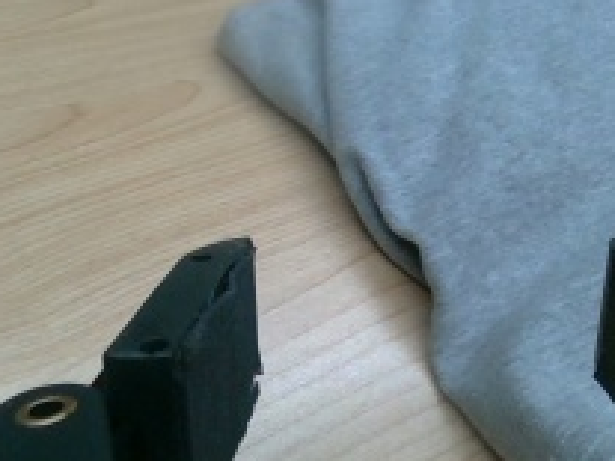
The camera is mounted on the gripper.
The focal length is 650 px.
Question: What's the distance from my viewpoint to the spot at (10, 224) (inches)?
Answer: roughly 7.7 in

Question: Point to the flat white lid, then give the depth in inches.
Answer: not in this picture

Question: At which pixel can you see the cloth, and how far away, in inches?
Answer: (610, 147), 8.1 in

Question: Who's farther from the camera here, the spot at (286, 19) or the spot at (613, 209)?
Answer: the spot at (286, 19)

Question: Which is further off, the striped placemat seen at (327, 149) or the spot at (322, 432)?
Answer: no striped placemat in this image

